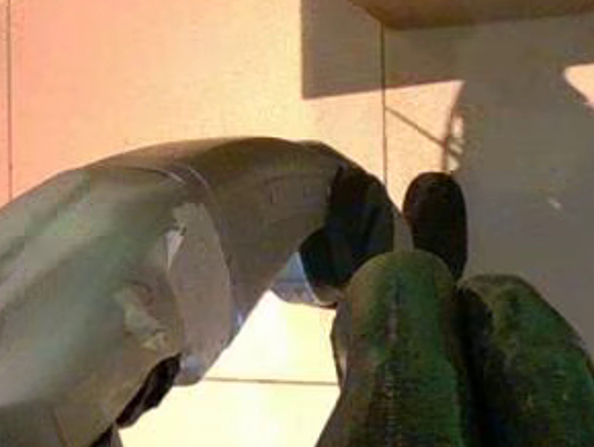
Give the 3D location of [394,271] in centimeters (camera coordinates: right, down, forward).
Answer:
(1.1, 0.5, 9.0)

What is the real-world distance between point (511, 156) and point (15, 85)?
625 millimetres

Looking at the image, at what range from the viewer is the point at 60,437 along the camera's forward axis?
0.254 m

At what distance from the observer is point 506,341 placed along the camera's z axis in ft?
0.246

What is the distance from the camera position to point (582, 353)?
74 mm

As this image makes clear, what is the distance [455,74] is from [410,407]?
69.3 cm

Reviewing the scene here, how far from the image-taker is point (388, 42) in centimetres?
76.6

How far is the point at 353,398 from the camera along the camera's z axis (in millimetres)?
70

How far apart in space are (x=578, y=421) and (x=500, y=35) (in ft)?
2.257

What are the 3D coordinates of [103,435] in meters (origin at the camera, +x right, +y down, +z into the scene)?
(-0.062, 0.069, 0.273)

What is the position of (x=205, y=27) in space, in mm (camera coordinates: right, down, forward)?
(-92, -201, 877)

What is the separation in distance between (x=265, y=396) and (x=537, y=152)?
367 millimetres

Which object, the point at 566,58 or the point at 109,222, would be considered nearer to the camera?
the point at 109,222

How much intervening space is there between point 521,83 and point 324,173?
312mm

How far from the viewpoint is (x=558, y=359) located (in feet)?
0.232

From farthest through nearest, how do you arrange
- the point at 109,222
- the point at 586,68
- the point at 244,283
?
the point at 586,68 → the point at 244,283 → the point at 109,222

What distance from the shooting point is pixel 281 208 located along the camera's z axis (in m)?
0.406

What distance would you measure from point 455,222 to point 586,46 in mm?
182

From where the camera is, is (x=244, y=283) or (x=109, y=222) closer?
(x=109, y=222)

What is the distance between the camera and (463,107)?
2.383 ft

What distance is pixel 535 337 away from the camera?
7.5 cm

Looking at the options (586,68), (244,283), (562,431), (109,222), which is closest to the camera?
(562,431)

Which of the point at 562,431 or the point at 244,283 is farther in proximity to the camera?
the point at 244,283
